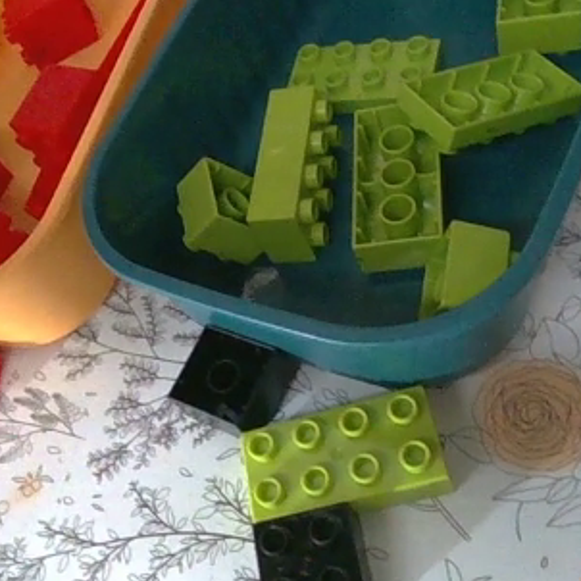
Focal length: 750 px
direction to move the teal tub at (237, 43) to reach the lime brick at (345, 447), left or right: right
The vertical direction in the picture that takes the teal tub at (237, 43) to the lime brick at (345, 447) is down.
